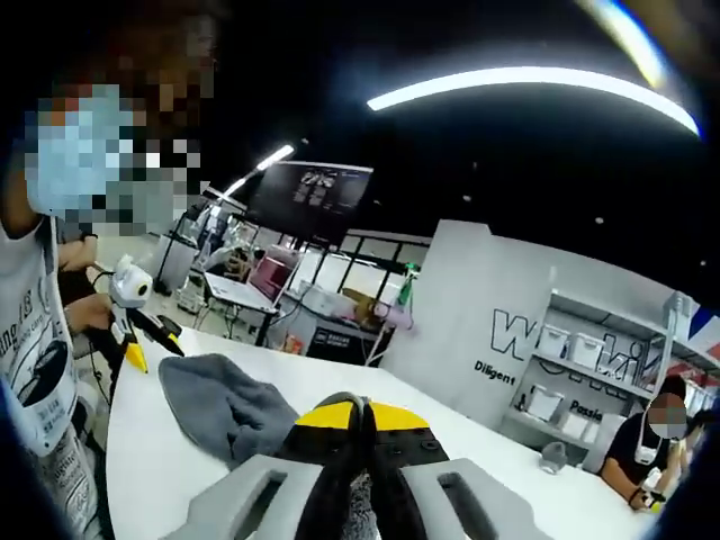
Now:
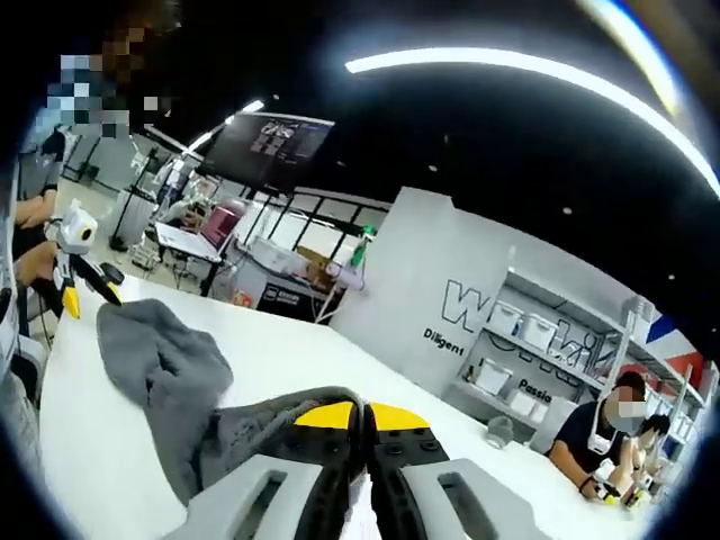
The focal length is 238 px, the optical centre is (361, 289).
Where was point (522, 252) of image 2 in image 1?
[563, 272]
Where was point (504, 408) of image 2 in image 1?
[557, 434]
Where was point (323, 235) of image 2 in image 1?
[367, 275]
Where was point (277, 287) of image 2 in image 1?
[326, 330]
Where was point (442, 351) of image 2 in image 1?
[494, 382]
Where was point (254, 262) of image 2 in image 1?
[304, 308]
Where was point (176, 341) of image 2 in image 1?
[245, 394]
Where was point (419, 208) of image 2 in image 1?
[458, 240]
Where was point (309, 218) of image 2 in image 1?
[352, 259]
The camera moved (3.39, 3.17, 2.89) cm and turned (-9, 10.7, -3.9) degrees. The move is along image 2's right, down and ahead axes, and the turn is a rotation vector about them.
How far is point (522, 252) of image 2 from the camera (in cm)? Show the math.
Same point in image 1: (563, 272)
Lens distortion: too large to triangulate
Depth ~ 232.4 cm
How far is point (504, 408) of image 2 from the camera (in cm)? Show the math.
Same point in image 1: (557, 434)
Lens distortion: too large to triangulate
Depth ~ 156.5 cm
